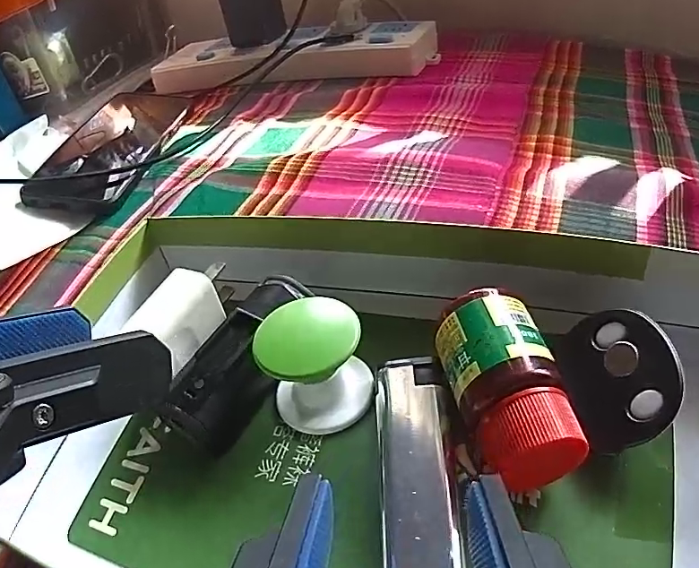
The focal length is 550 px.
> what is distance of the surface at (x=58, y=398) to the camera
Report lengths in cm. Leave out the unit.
9.9
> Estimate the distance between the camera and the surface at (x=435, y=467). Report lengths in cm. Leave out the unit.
14.8
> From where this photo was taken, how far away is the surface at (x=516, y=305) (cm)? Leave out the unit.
16.2
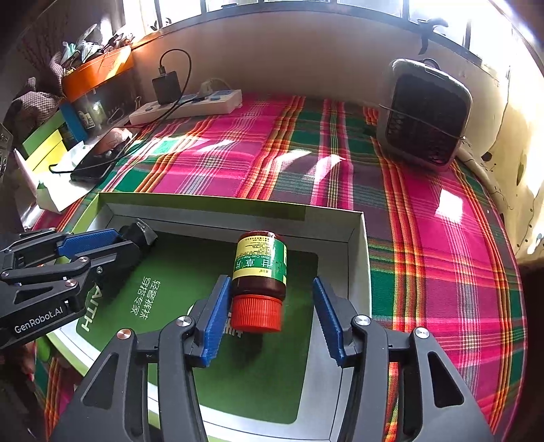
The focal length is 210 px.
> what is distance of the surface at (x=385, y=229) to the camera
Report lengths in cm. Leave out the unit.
16.2
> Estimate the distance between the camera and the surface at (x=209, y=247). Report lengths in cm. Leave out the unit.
15.7
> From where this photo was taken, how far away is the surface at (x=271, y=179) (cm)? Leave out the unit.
20.4
